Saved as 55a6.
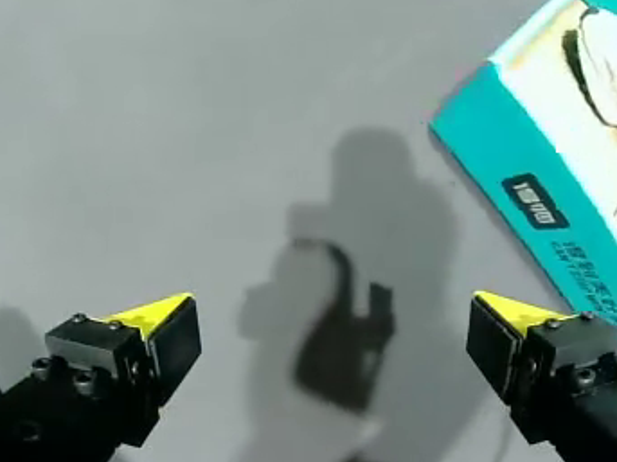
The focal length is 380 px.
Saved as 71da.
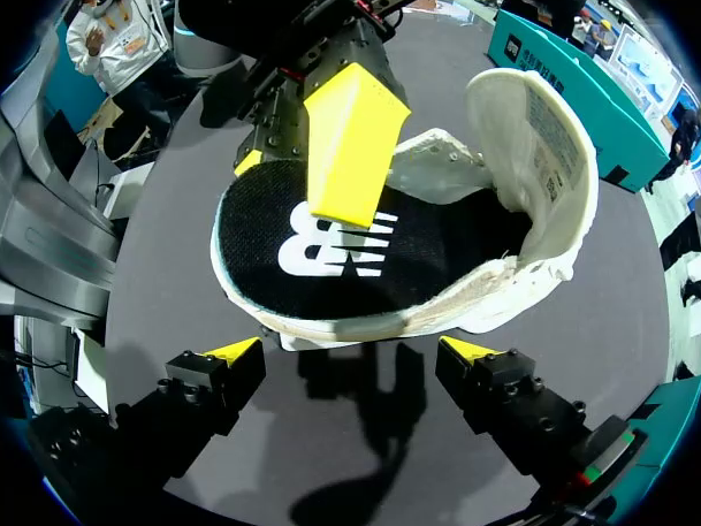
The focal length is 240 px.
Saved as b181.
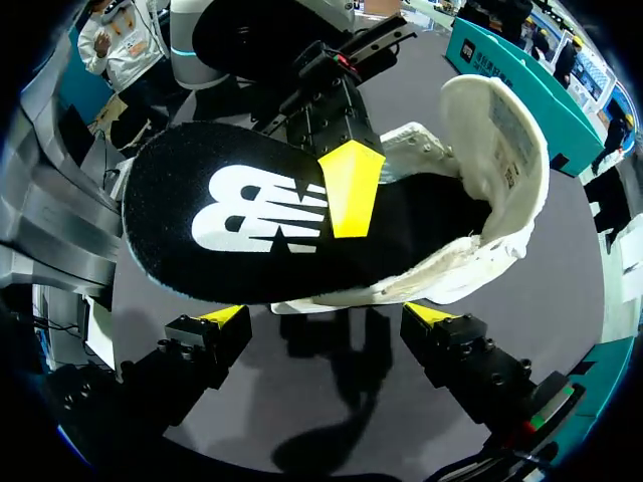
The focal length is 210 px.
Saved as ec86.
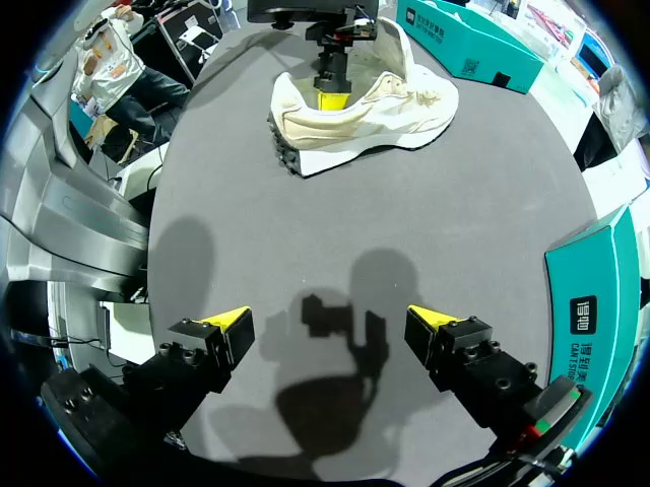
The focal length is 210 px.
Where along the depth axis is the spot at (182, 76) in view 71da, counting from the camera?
about 701 mm

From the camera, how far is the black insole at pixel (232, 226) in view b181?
about 55 mm

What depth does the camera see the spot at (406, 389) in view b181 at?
about 148 mm

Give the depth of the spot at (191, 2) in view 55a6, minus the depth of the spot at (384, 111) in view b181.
81 mm

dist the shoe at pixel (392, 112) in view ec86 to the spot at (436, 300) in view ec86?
about 215 mm

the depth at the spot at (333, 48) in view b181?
about 86 mm

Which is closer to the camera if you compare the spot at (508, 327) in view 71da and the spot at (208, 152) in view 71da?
the spot at (508, 327) in view 71da

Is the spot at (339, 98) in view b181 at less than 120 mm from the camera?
yep

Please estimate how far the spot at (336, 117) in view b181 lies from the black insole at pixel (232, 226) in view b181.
about 66 mm

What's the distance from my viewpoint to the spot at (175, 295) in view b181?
about 188 mm

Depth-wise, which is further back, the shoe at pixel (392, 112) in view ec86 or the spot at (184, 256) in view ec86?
the spot at (184, 256) in view ec86

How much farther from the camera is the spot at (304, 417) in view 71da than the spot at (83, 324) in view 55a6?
84 mm

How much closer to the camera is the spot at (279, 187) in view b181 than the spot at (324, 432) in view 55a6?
271 mm

